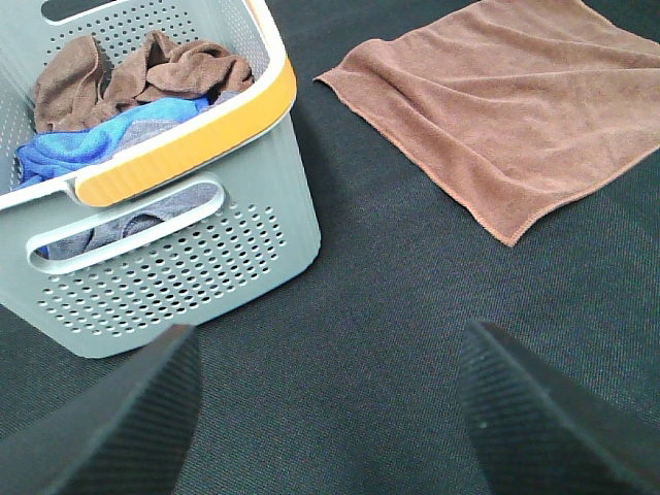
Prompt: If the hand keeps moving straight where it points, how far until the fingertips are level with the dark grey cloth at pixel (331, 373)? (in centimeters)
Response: Around 21.6 centimeters to go.

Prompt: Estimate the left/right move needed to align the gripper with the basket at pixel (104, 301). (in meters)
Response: I'd say 0.158 meters left.

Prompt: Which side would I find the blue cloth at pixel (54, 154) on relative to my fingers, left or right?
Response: Pretty sure it's left.

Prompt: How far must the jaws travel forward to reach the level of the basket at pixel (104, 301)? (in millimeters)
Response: 226 millimeters or so.

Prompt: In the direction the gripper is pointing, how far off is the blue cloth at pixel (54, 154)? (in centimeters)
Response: Around 36.4 centimeters to go.

